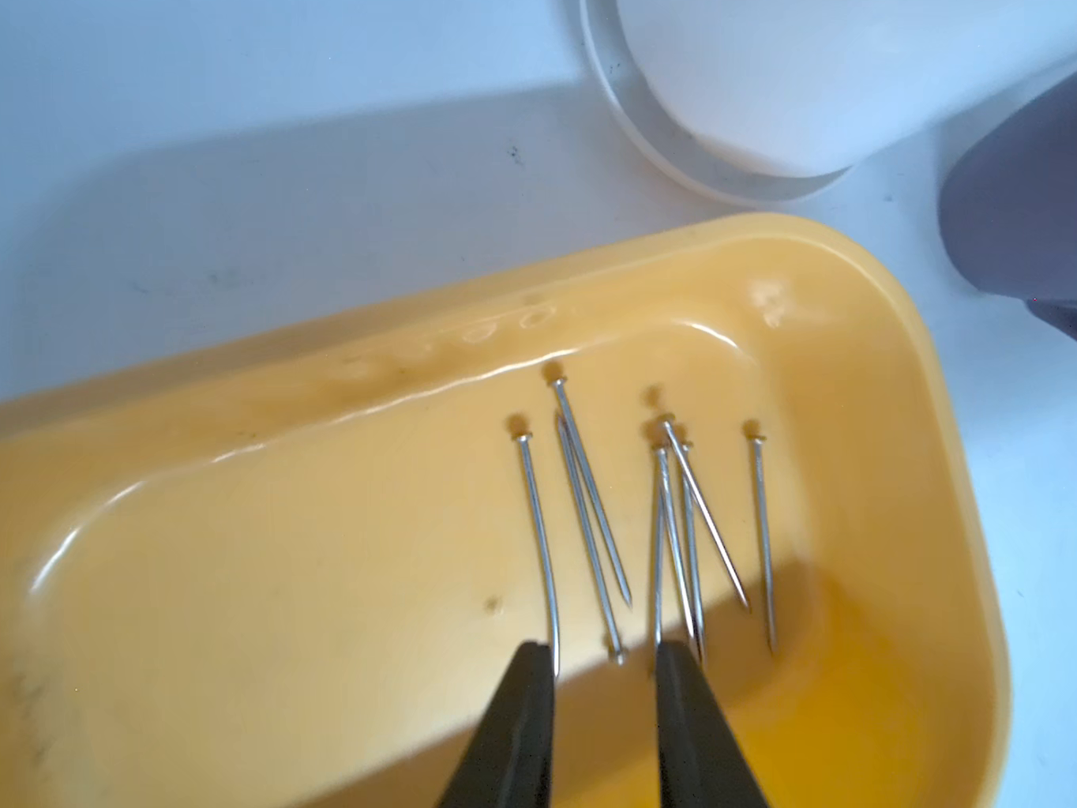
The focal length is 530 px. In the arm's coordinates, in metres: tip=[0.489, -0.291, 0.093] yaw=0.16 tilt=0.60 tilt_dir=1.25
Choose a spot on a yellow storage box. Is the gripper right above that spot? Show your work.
Yellow storage box: at (944, 475)
Spot straight below the gripper: (542, 549)
Gap right in the image ≈ 0.090 m
Gap up in the image ≈ 0.026 m
Image right, in the arm's axes = (cos(yaw), sin(yaw)) = (cos(0.16), sin(0.16)) = (0.987, 0.159)
Image up, in the arm's axes = (-sin(yaw), cos(yaw)) = (-0.159, 0.987)
Move = gap right × image right + gap up × image up = 0.090 × (0.987, 0.159) + 0.026 × (-0.159, 0.987) = (0.085, 0.040) m
New position = tip + move = (0.489, -0.291) + (0.085, 0.040) = (0.574, -0.251) m
Length of the move = √(0.085² + 0.040²) = 0.094 m
Lined up (within 0.02 m)? 0.094 ≥ 0.02, so no
